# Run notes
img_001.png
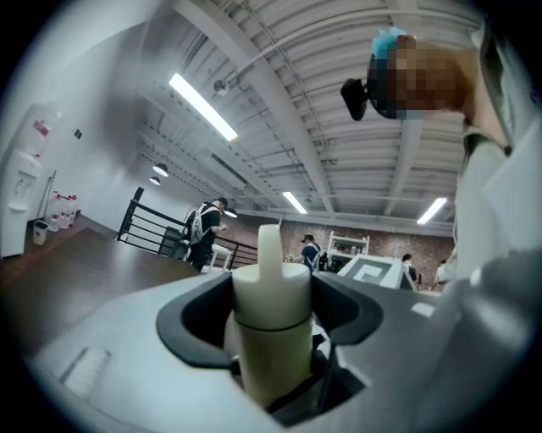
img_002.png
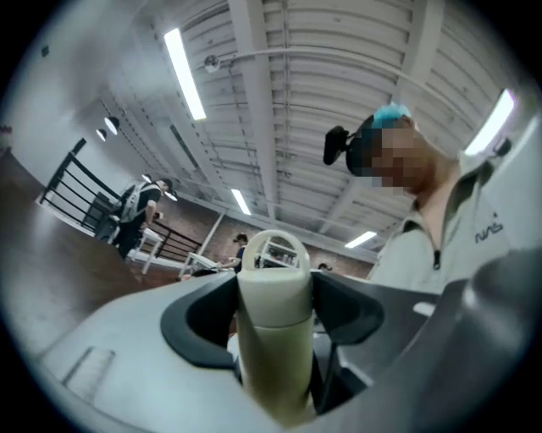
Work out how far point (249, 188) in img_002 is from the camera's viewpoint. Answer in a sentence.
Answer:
The distance from the camera to point (249, 188) in img_002 is 3.32 metres.
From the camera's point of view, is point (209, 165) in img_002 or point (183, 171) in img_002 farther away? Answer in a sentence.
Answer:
Between point (183, 171) in img_002 and point (209, 165) in img_002, the more distant from the lens is point (183, 171) in img_002.
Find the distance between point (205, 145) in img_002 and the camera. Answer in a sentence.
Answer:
Point (205, 145) in img_002 has a depth from the camera of 2.41 metres.
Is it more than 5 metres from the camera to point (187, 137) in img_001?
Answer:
no
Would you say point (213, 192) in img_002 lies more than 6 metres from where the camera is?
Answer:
no
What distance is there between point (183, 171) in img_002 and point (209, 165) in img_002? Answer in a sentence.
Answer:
The straight-line distance between point (183, 171) in img_002 and point (209, 165) in img_002 is 1.61 metres.
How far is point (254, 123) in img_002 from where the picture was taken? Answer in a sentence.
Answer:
The camera sees point (254, 123) in img_002 at a depth of 1.34 metres.
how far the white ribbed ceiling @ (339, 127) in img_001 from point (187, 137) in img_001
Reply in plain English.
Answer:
Straight-line distance, the white ribbed ceiling @ (339, 127) in img_001 to point (187, 137) in img_001: 3.23 metres.
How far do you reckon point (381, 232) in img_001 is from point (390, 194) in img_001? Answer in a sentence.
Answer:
The real-world distance between point (381, 232) in img_001 and point (390, 194) in img_001 is approximately 1.33 metres.
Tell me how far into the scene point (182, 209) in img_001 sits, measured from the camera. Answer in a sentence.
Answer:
The distance between the lens and point (182, 209) in img_001 is 4.60 metres.
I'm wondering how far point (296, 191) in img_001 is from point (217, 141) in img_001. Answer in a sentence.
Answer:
The distance from point (217, 141) in img_001 to point (296, 191) in img_001 is 2.37 metres.
